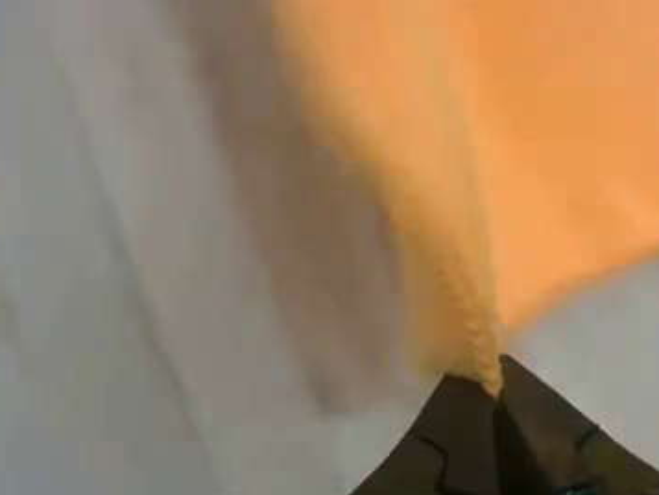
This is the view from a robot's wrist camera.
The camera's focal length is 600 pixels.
Point x=471, y=26 lies at roughly 23 centimeters from the camera.
Point x=292, y=379 is at a depth of 23 centimeters.
Point x=656, y=222 has a depth from the camera of 23 centimeters.
